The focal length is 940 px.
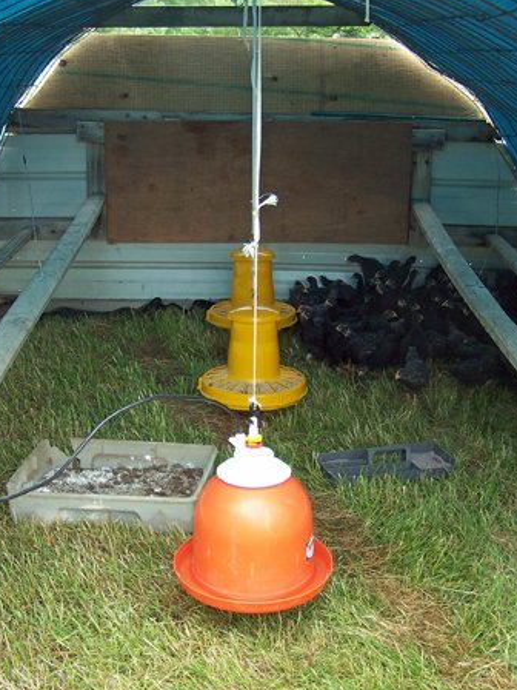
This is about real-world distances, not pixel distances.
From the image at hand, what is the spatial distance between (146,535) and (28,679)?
2.24 ft

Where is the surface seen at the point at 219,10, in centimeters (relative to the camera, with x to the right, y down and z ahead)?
(-22, -187, 526)

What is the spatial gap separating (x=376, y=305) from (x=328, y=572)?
2.67 meters

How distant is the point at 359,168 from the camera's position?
541 centimetres

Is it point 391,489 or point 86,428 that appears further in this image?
point 86,428

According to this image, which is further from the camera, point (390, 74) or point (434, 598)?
point (390, 74)

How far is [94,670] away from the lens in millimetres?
2238

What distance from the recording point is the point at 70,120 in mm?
5396

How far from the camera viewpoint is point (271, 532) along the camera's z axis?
2106 mm

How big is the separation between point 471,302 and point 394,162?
6.66 ft

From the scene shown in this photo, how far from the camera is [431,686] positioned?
7.23 feet

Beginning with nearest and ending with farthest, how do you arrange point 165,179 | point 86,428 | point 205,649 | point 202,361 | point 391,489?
point 205,649
point 391,489
point 86,428
point 202,361
point 165,179

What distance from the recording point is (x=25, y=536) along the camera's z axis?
9.21ft

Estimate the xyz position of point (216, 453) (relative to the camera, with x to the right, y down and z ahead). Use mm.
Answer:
(-147, 378, 3266)

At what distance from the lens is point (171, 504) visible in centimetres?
285

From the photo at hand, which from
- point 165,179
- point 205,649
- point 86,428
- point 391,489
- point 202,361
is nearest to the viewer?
point 205,649

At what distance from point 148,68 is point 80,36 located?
0.45 meters

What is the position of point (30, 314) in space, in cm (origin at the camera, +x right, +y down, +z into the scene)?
(-74, -10, 303)

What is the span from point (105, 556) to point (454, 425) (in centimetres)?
166

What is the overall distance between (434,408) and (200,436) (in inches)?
40.2

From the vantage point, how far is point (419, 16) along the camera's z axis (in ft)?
11.9

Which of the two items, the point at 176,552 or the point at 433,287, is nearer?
the point at 176,552

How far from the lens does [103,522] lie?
2884mm
